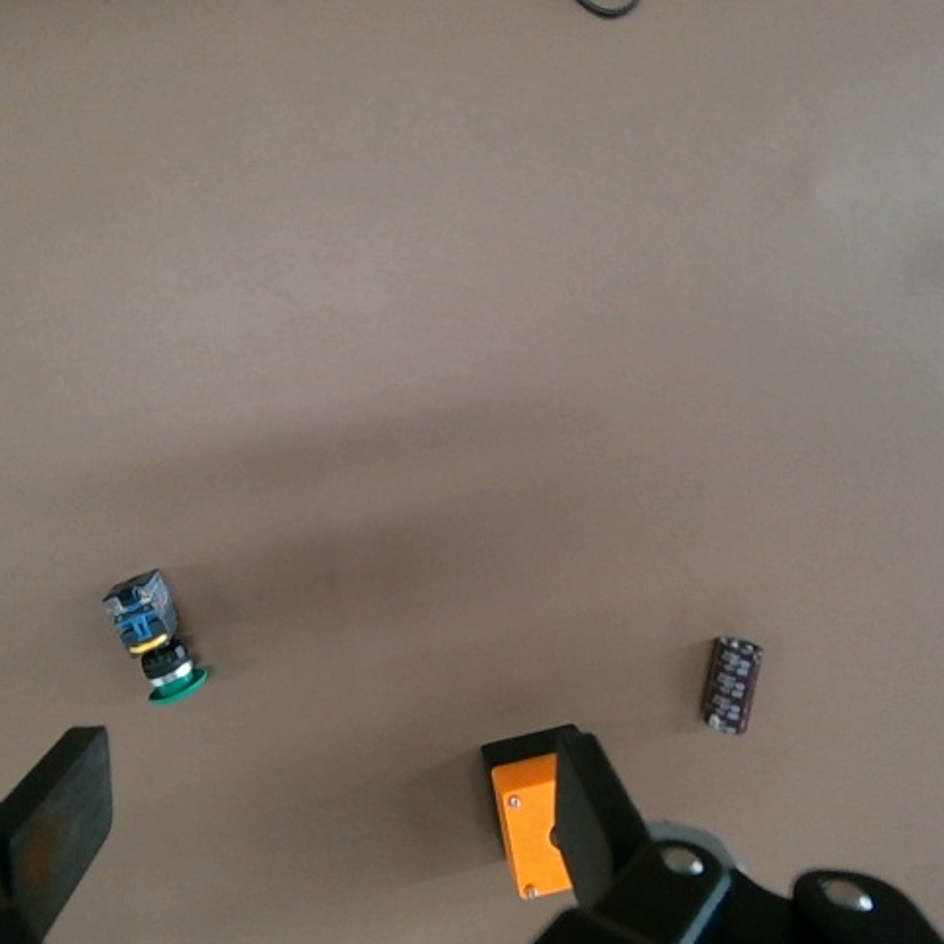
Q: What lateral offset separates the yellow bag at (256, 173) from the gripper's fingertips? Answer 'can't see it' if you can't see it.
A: can't see it
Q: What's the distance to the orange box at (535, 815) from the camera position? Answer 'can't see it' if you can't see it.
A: approximately 48.6 centimetres
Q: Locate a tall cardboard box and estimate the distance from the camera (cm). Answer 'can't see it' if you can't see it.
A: can't see it
